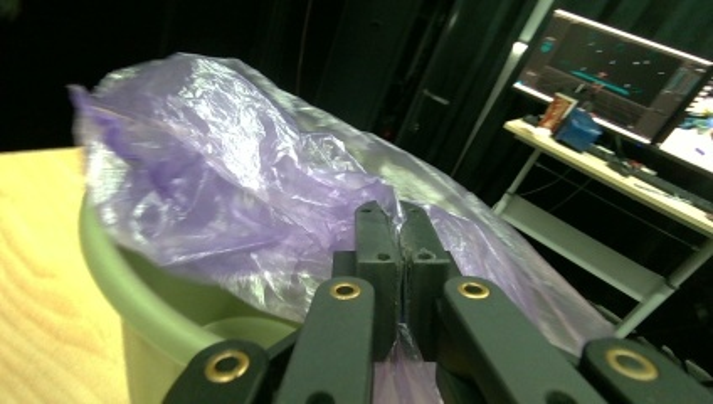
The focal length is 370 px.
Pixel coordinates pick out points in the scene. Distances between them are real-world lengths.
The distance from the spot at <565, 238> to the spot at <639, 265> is 1 foot.
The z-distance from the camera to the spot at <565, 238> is 6 feet.
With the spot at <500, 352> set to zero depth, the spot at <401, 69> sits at 5 feet.
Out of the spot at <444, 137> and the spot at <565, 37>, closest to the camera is the spot at <565, 37>.
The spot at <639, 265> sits 5 feet from the camera.
